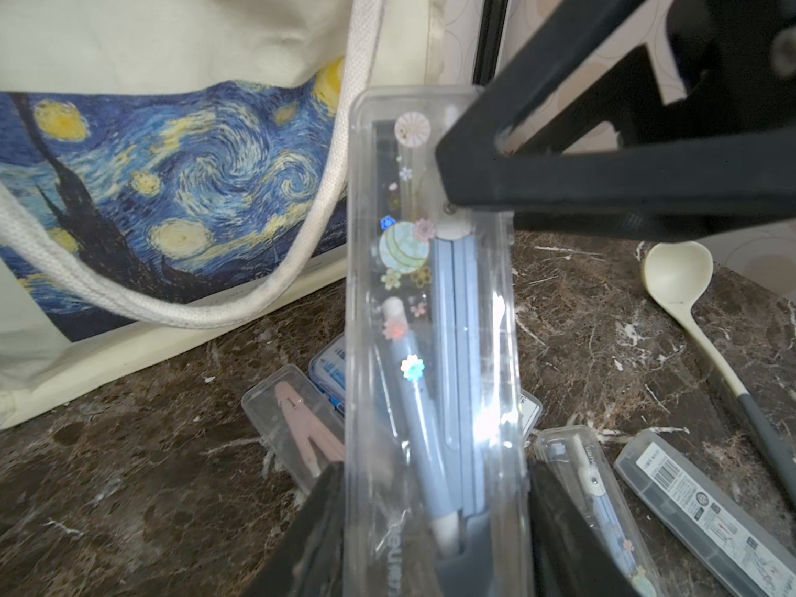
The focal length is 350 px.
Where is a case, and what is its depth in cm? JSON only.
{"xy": [437, 534], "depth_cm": 7.9}
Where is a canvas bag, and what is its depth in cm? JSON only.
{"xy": [165, 185], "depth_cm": 18.8}
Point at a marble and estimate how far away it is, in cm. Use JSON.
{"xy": [133, 495], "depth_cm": 21.9}
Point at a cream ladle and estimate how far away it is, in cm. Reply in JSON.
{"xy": [678, 264], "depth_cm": 38.0}
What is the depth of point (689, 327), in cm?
35.4
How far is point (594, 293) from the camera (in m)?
0.390
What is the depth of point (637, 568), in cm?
20.5
